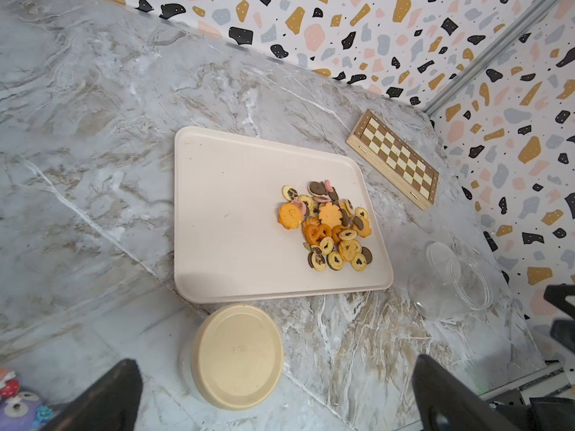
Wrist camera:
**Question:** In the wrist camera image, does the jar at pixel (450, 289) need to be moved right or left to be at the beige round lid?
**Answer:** left

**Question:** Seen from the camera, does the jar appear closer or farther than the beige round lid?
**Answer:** farther

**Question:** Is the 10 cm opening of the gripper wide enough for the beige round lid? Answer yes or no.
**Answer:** yes

